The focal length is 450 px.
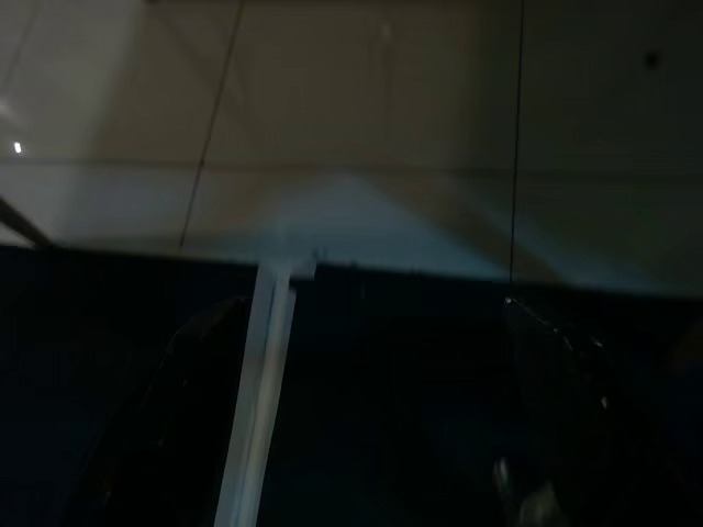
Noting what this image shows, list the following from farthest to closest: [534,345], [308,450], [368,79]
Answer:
[368,79], [308,450], [534,345]

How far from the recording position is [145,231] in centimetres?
83.3

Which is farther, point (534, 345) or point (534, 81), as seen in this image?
point (534, 81)

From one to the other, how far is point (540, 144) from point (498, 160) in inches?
3.15

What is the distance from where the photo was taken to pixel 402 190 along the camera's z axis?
778 millimetres

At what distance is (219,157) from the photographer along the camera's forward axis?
0.846 metres

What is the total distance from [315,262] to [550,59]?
558mm

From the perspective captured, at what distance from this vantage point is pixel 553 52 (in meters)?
0.794

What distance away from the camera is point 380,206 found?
0.775 meters

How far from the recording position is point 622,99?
76.9cm

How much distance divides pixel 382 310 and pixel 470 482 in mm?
275

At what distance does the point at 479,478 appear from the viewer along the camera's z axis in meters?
0.613

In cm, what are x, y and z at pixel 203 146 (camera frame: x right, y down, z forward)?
(-28.5, -23.1, 85.7)

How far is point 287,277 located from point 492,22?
606 mm

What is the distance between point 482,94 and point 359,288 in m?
0.416

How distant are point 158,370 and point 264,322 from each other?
2.215 feet

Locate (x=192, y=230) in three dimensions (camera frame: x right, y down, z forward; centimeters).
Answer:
(-29.2, -6.6, 81.8)

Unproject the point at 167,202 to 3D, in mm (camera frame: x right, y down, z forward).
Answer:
(-348, -120, 841)

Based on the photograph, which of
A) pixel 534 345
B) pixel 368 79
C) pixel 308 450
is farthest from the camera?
pixel 368 79

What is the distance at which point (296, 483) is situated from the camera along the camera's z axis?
0.654 m

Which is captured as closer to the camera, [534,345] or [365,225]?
[534,345]

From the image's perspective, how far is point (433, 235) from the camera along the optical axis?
2.457 feet
